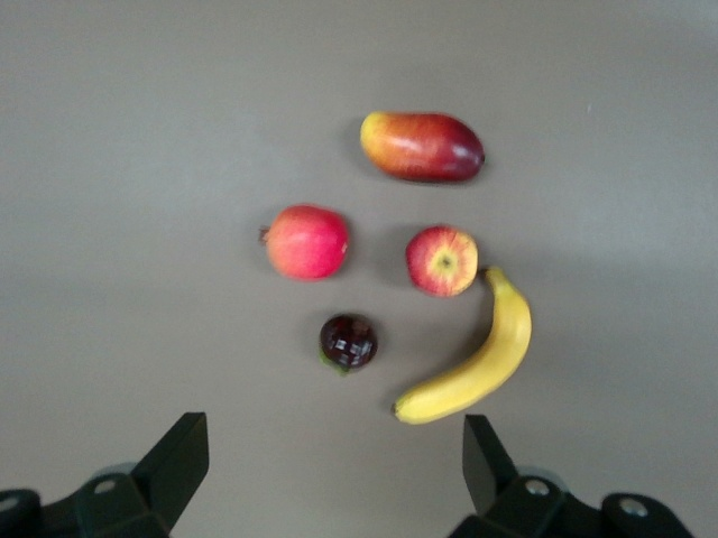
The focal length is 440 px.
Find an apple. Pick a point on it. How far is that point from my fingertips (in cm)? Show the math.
Where the fingertips would meet: pixel (335, 438), depth: about 16.4 cm
Apple: pixel (442, 252), depth: about 40.6 cm
Forward = object depth - fingertip depth = 40.6 - 16.4 = 24.2 cm
Right of the fingertips: about 8.5 cm
Down from the fingertips: about -8.2 cm
Distance = sqrt(forward^2 + right^2 + down^2) = sqrt(24.2^2 + 8.5^2 + (-8.2)^2) = 26.9 cm
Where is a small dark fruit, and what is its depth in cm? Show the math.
Pixel: (348, 336)
Opposite edges: (334, 316), (360, 367)
Apparent size = sqrt((360 - 334)^2 + (367 - 316)^2) = 57 px
Actual size: about 5.8 cm
Distance from the camera = focal length * actual size / apparent size = 440 * 5.8 / 57 = 44.8 cm
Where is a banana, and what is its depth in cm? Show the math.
Pixel: (462, 386)
Opposite edges: (431, 421), (518, 292)
Apparent size = sqrt((518 - 431)^2 + (421 - 292)^2) = 156 px
Actual size: about 16.5 cm
Distance from the camera = focal length * actual size / apparent size = 440 * 16.5 / 156 = 46.5 cm
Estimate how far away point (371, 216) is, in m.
0.467
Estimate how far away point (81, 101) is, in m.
0.461
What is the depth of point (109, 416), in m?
0.512
